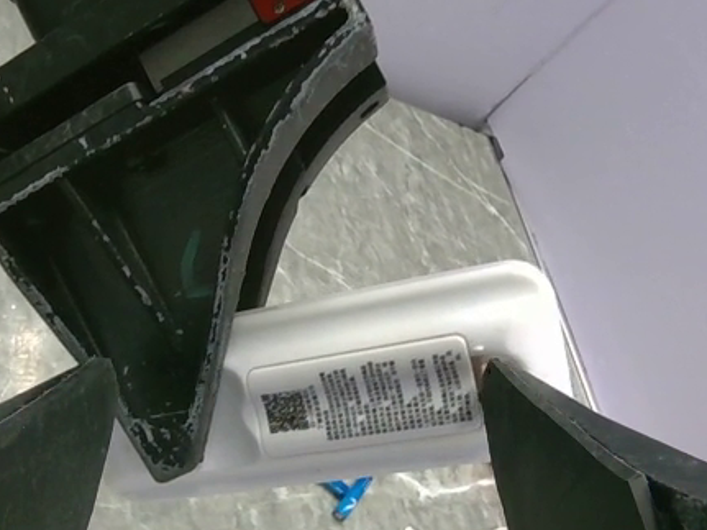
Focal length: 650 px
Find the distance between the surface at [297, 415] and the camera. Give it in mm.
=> 160mm
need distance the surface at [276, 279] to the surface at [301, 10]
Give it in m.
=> 0.406m
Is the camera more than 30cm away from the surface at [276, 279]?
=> yes
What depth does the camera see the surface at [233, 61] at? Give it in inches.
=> 5.4in
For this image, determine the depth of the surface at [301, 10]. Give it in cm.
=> 13.8cm
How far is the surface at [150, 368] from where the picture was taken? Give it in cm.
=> 15.7cm
